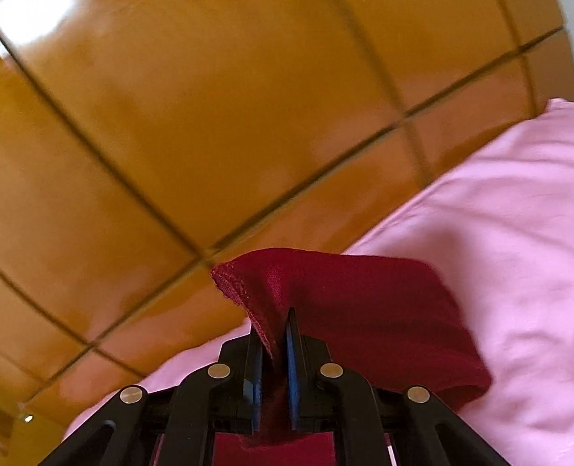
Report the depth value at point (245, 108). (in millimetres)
351 mm
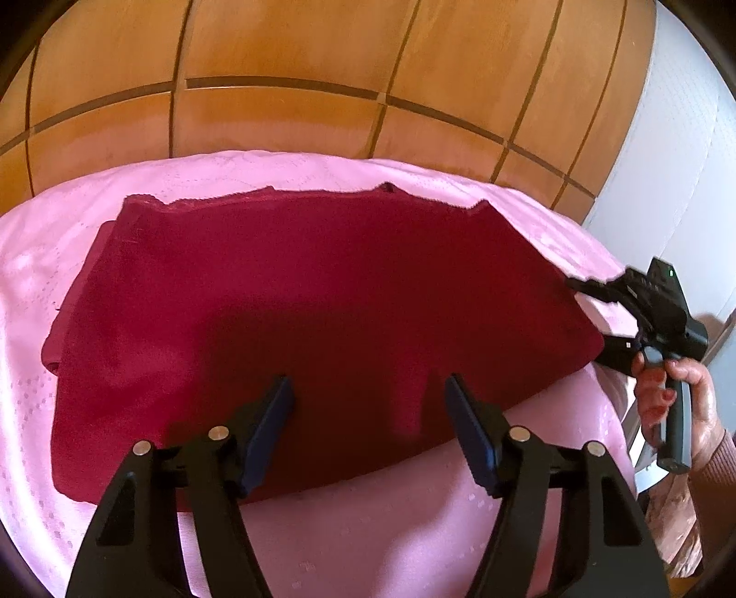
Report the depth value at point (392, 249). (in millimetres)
218 mm
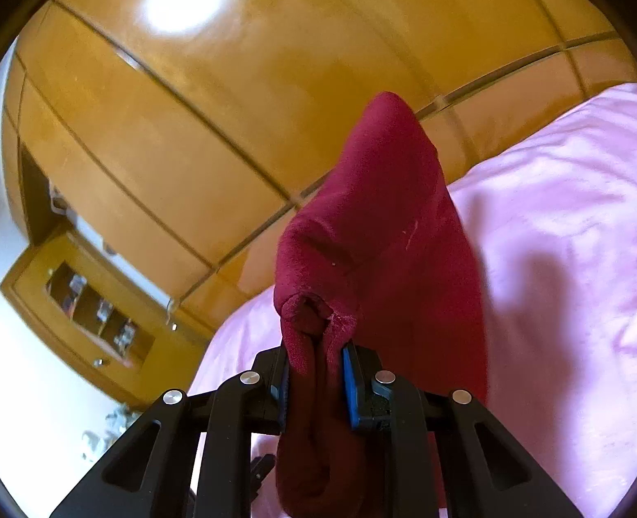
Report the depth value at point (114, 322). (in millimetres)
2307 mm
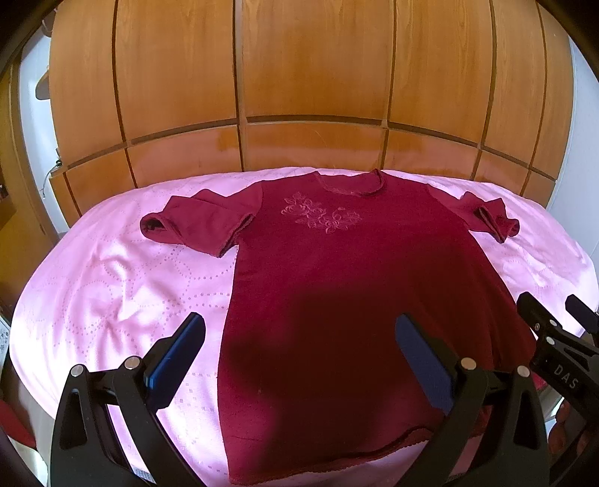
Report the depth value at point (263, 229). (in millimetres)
373 mm
